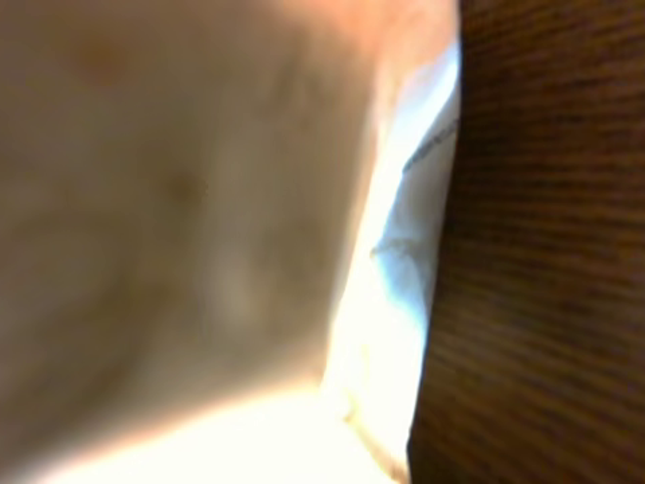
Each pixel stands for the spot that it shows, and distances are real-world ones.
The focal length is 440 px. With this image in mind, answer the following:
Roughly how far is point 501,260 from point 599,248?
0.014 metres

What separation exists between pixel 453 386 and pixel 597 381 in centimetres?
2.4

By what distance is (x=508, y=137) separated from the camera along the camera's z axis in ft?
0.213

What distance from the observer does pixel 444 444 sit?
77 mm

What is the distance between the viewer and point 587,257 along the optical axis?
0.055m

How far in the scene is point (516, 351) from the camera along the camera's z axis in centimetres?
6.4

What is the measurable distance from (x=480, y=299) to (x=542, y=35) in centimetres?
3.7

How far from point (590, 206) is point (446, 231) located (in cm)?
2.3

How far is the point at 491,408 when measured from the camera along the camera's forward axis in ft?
0.224

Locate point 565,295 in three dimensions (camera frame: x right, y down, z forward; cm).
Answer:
(3.0, 0.7, 5.8)

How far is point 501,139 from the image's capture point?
0.066 m

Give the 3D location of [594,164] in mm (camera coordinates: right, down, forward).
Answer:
(32, -9, 55)

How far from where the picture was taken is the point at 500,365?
0.067 meters

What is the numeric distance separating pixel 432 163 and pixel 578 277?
2.9 centimetres

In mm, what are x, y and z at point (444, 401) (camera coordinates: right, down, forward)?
(21, 27, 77)

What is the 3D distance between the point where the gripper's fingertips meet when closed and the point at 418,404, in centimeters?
3.0

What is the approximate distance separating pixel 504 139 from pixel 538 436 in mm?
41

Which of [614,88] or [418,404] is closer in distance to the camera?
[614,88]

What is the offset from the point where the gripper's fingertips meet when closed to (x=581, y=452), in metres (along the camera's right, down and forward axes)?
(0.041, -0.009, -0.038)

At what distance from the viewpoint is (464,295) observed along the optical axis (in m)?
0.072

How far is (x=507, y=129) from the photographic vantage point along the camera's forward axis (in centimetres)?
6.5

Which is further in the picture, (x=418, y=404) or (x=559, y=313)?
(x=418, y=404)

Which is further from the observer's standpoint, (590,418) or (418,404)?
(418,404)
